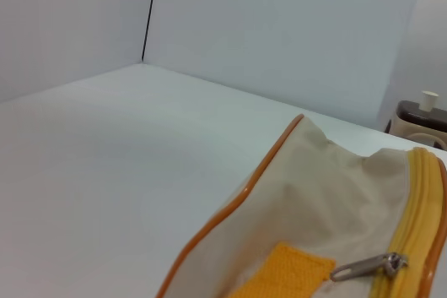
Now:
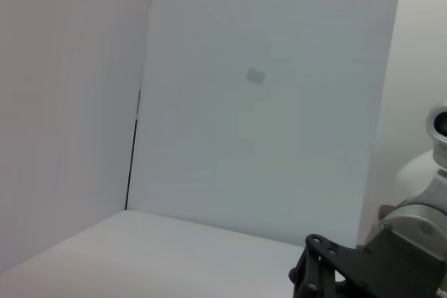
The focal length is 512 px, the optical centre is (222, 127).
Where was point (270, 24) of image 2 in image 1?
out of view
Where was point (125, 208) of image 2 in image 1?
[141, 61]
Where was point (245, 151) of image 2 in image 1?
[271, 12]
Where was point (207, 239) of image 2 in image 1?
[223, 99]
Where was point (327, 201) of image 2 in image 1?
[352, 73]
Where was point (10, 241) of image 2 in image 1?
[19, 68]
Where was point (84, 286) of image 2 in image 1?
[94, 122]
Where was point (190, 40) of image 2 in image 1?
out of view
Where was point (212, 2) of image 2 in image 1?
out of view
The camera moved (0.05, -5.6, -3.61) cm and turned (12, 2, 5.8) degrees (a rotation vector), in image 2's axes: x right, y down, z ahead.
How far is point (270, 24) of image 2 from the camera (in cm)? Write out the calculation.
Match in image 1: out of view, so can't triangulate
Depth ≈ 85.6 cm
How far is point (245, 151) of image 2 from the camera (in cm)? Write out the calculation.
Match in image 1: (271, 12)
Lens distortion: small
Corrected for the turn = (271, 12) rotated by (-12, -2, -5.8) degrees = (246, 118)
Disparity in y = 118 − 151 = -33 px
Pixels from centre = 118 − 127 = -9 px
Depth = (focal length × move down − pixels from centre × move ahead) / disparity = (512 × (-5.6) − (-9) × (-3.61)) / (-33) = (-2867.2 − 32.49) / (-33) = -2899.69 / (-33) = 87.9 cm
